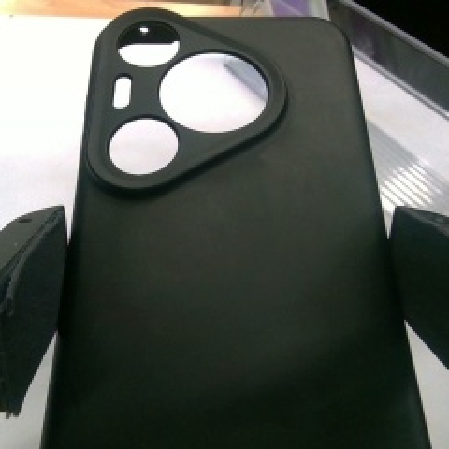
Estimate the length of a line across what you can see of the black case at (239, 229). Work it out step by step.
Actual size: about 6.8 cm
Endpoints: (73, 229), (384, 229)
Size in pixels = 384 - 73 = 311 px
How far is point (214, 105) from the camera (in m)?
0.319
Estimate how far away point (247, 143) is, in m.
0.094
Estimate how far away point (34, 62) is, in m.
0.297
